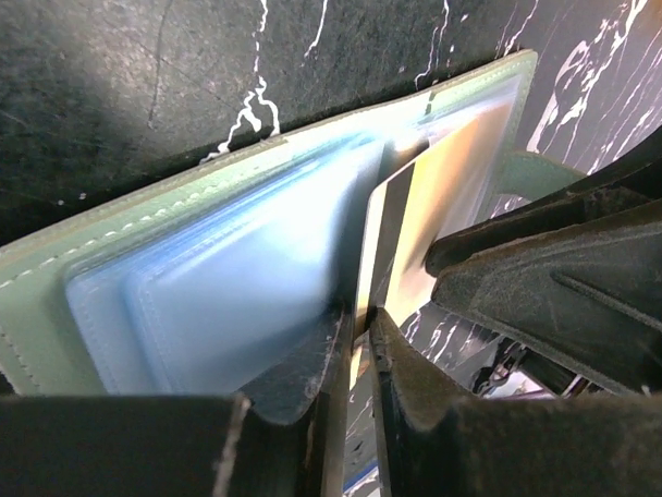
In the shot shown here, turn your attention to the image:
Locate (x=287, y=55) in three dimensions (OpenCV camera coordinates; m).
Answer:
(-0.008, -0.035, 0.087)

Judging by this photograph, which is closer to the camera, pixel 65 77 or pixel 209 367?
pixel 65 77

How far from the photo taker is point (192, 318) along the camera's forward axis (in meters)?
0.10

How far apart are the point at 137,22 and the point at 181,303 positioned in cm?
5.1

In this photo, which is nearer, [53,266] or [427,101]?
[53,266]

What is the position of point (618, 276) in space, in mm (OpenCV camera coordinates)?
(83, 8, 129)

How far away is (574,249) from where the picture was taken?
128mm

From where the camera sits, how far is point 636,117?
305 millimetres

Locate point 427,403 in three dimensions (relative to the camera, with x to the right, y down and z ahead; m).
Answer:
(0.015, 0.024, 0.071)

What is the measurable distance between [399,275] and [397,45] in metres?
0.07

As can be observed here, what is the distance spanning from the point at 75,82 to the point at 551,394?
524 mm

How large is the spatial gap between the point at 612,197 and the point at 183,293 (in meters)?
0.13

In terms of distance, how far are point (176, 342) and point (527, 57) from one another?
13.3 centimetres

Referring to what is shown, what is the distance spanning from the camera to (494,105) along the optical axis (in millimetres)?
145

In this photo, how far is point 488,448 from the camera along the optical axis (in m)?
0.03

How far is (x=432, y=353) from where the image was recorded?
270 mm

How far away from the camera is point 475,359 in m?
0.38

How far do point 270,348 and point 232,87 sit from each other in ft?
0.23

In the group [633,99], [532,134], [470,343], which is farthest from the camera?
[470,343]

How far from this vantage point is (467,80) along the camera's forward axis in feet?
0.42

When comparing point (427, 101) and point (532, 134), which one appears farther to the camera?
point (532, 134)

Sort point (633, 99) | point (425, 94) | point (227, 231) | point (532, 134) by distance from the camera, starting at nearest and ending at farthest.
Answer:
point (227, 231)
point (425, 94)
point (532, 134)
point (633, 99)

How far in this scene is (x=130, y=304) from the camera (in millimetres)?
87
